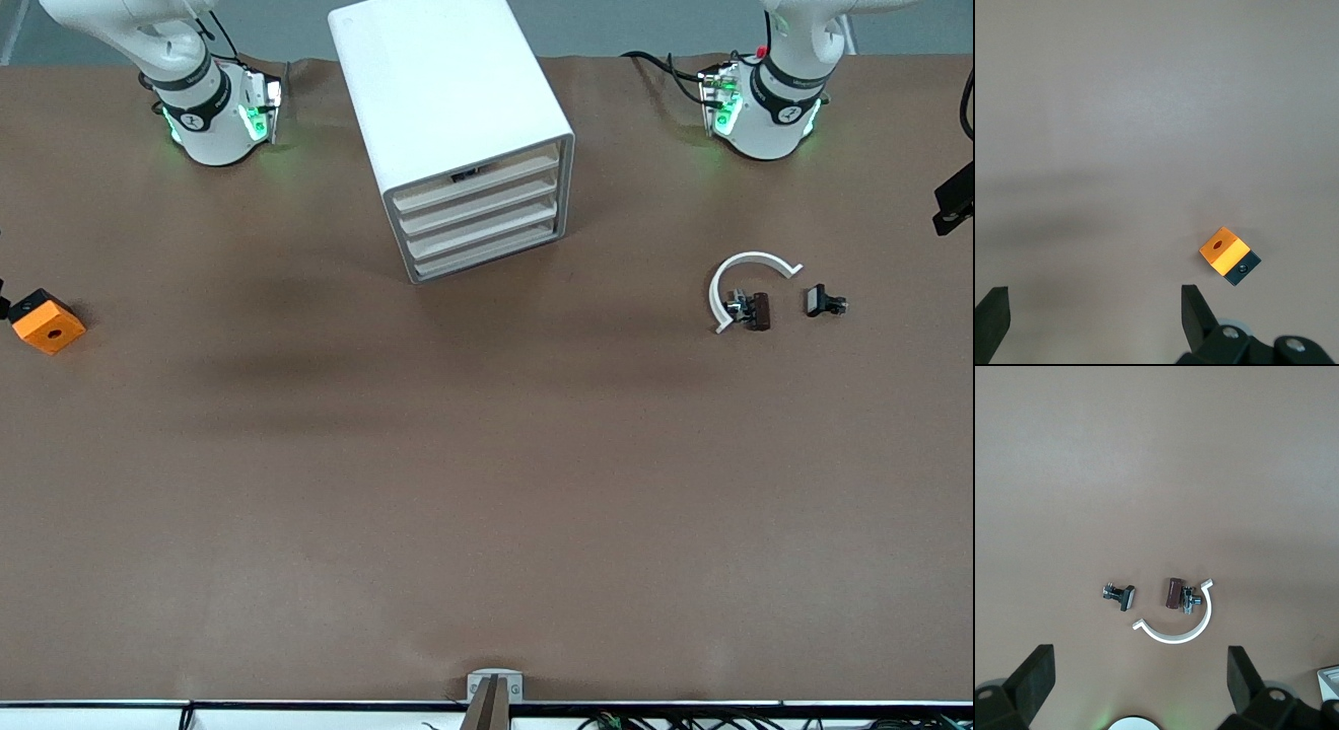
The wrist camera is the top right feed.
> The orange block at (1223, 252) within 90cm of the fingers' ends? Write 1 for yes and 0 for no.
1
